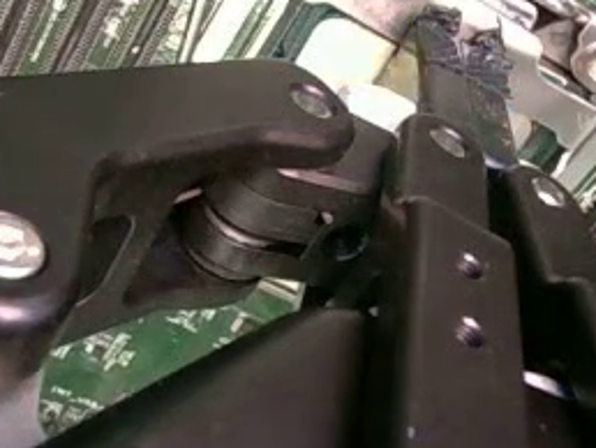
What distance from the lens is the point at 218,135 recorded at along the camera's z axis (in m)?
0.098

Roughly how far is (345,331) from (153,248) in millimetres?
32

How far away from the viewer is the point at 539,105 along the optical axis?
15.8 cm

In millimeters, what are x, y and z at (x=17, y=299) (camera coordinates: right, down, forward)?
(-20, 5, 68)

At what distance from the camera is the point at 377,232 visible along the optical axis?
108 mm

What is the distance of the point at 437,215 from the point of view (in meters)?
0.098

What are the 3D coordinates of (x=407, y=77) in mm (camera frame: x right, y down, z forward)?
(19, -25, 154)

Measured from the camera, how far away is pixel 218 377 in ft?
0.247

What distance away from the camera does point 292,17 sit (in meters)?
0.156

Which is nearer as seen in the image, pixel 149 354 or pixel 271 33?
pixel 271 33

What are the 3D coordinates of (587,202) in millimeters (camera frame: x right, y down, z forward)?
(57, -4, 176)

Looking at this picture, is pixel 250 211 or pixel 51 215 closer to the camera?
pixel 51 215

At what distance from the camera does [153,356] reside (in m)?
0.210

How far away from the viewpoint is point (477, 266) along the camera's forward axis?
9.3 centimetres

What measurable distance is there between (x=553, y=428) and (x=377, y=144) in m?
0.050

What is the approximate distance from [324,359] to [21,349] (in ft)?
0.084

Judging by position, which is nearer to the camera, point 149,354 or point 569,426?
point 569,426

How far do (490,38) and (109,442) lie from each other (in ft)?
0.354

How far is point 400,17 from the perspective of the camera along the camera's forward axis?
15.2 cm

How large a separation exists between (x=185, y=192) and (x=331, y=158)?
18 millimetres

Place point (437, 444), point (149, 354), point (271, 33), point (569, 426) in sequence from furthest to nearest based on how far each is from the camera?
point (149, 354), point (271, 33), point (569, 426), point (437, 444)

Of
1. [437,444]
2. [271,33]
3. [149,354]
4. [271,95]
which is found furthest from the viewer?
[149,354]

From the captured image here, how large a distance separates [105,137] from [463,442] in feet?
0.144
